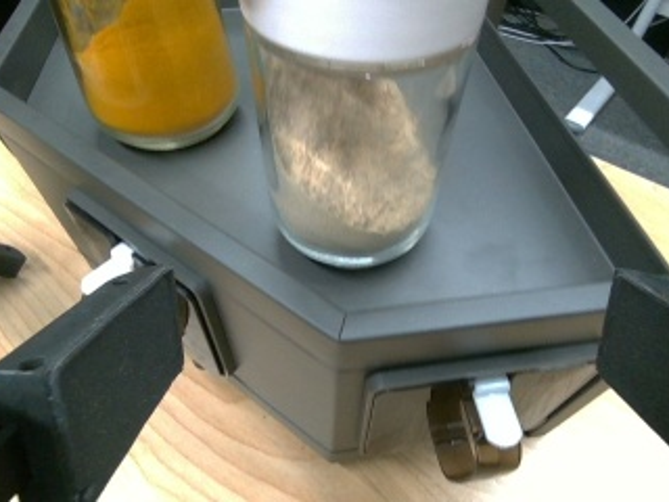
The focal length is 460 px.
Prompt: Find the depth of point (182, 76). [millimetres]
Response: 199 millimetres

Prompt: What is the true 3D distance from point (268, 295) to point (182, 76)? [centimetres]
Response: 12.2 centimetres

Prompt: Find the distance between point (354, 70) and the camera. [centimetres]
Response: 11.4 centimetres

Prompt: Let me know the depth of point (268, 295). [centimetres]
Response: 13.1 centimetres

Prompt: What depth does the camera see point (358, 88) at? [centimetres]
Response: 11.8 centimetres

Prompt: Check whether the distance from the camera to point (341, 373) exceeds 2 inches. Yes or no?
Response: yes

